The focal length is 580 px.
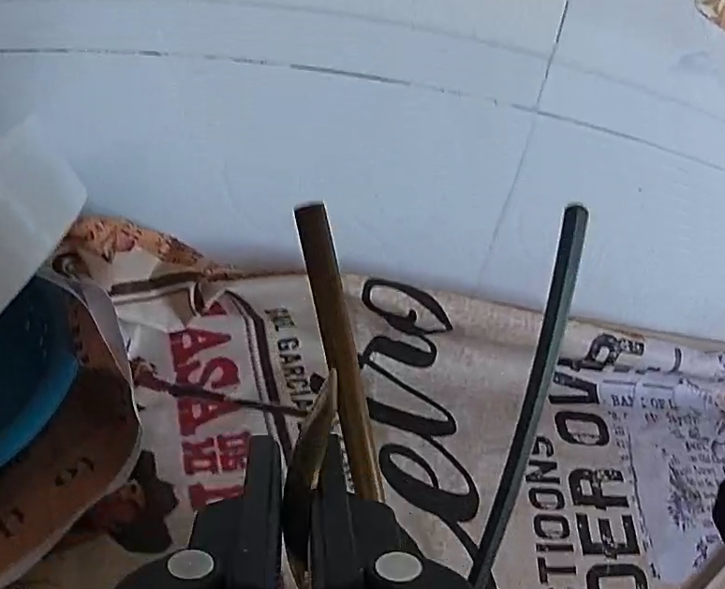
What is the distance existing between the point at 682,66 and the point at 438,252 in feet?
0.58

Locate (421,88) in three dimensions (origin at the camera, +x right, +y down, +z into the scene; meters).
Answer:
(0.031, -0.101, 0.270)

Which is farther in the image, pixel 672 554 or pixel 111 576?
pixel 672 554

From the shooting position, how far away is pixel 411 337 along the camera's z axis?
345 mm

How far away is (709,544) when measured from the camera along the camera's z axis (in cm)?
28.8

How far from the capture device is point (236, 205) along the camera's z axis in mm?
309

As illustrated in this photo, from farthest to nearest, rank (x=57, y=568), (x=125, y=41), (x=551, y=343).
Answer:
1. (x=125, y=41)
2. (x=57, y=568)
3. (x=551, y=343)

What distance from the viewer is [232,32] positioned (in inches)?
9.81

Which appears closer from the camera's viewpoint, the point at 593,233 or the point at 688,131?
the point at 688,131

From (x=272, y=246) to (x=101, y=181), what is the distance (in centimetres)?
10.5

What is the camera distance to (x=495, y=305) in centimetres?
31.6

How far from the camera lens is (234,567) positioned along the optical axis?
0.249 feet

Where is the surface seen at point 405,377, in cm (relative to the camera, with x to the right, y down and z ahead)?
(2.7, 5.1, 35.2)

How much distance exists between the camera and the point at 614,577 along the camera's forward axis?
265 millimetres

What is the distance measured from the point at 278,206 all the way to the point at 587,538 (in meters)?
0.25

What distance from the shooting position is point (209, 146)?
0.939 ft

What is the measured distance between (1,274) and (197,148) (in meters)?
0.15

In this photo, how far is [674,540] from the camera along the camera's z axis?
0.29m

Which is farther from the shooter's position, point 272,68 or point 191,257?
point 191,257

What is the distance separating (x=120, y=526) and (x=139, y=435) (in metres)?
0.05

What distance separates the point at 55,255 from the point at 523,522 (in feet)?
0.88

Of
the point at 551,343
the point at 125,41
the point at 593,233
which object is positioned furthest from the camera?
the point at 593,233

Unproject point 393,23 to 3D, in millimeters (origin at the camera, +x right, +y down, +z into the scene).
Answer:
(17, -126, 249)
